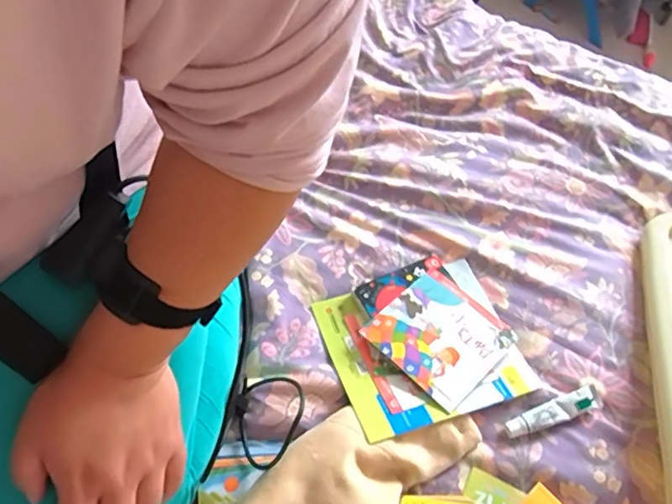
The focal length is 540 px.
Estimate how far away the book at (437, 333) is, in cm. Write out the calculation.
Edges: (396, 297), (485, 377)
True size ~ 14.1 cm
Size in pixels = sqrt((485 - 396)**2 + (377 - 297)**2) = 120 px
Distance from the camera = focal length * true size / size in pixels = 540 * 14.1 / 120 = 63.5 cm
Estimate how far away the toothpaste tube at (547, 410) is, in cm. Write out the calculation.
Edges: (506, 434), (599, 394)
True size ~ 11.1 cm
Size in pixels = sqrt((599 - 506)**2 + (434 - 394)**2) = 101 px
Distance from the camera = focal length * true size / size in pixels = 540 * 11.1 / 101 = 59.3 cm
